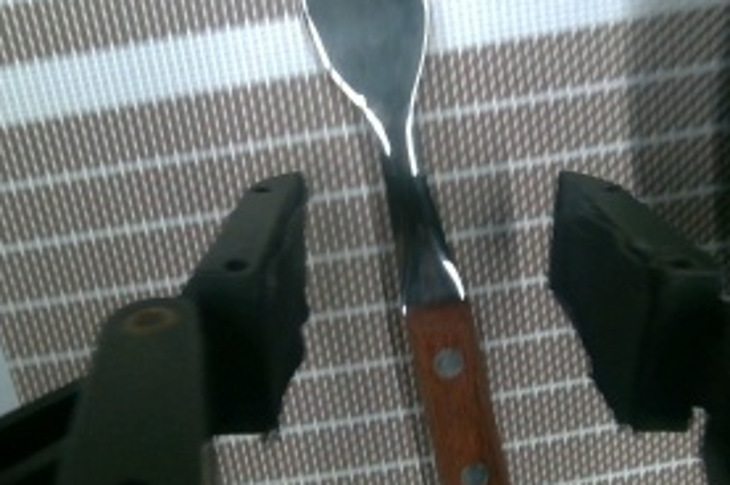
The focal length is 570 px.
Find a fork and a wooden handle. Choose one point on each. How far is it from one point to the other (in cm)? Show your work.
Fork: at (365, 1), depth ≈ 10.9 cm
Wooden handle: at (470, 462), depth ≈ 11.9 cm
Gap in the image plane ≈ 9.6 cm
Depth gap = 11.9 − 10.9 = 1.0 cm
Straight-line distance = √(gap in the image plane² + depth gap²) = √(9.6² + 1.0²) = 9.7 cm
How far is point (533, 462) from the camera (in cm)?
13.4
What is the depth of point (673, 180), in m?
0.119
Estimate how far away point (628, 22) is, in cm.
11.2
